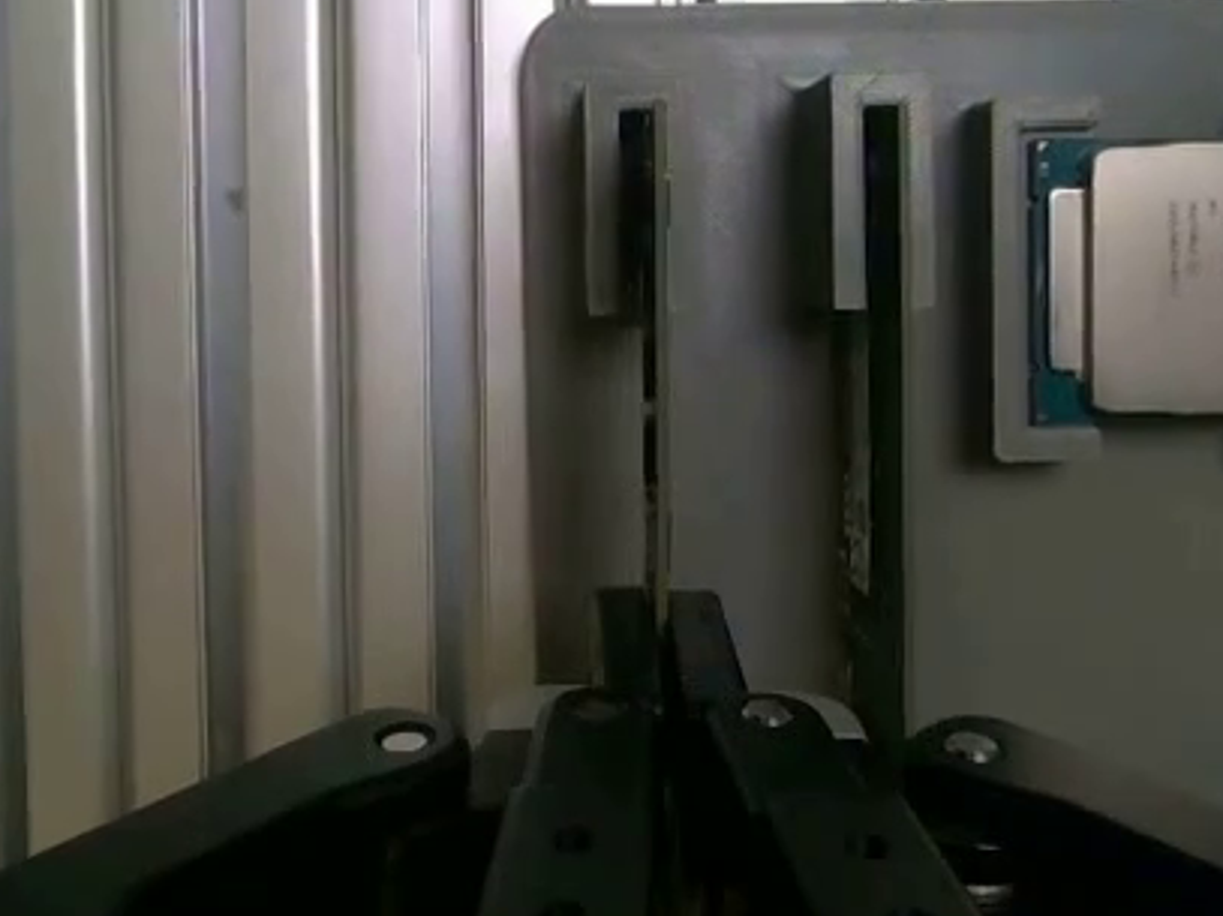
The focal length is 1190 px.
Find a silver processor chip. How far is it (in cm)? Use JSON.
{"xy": [1206, 310], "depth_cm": 18.3}
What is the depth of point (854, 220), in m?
0.176
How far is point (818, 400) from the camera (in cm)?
19.8
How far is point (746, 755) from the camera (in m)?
0.102
